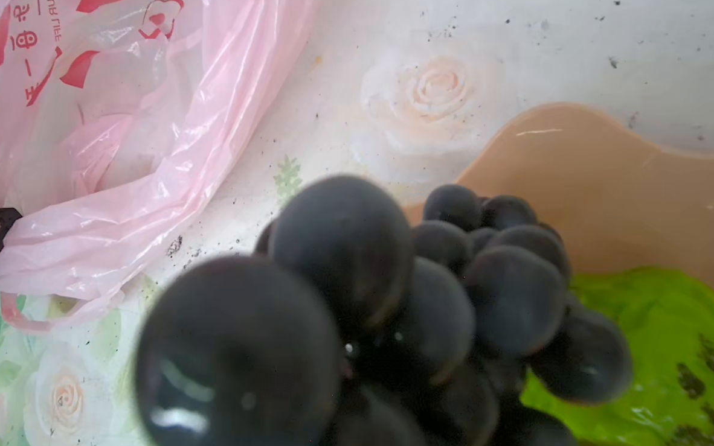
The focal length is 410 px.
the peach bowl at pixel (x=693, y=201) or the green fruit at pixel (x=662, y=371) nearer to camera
green fruit

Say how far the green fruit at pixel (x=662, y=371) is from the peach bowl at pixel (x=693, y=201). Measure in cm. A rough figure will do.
7

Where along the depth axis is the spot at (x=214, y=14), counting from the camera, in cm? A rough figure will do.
19

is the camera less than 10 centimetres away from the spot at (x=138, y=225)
no

